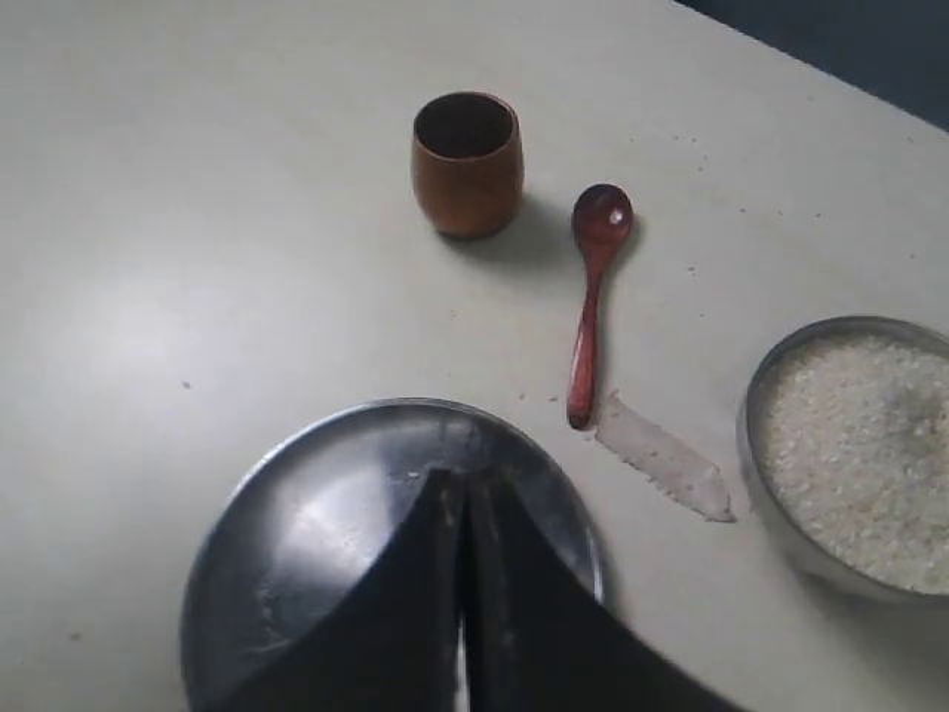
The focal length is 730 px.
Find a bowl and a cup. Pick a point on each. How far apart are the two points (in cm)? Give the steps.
Bowl: at (805, 552), depth ≈ 32.9 cm
Cup: at (466, 141), depth ≈ 49.7 cm
Gap across the image ≈ 27.3 cm
Depth gap = 49.7 − 32.9 = 16.8 cm
Straight-line distance = √(gap across the image² + depth gap²) = √(27.3² + 16.8²) = 32.1 cm
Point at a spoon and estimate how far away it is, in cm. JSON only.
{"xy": [601, 211], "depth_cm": 50.3}
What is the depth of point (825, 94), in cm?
58.3
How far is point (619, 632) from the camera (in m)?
0.074
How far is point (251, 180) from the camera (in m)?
0.554
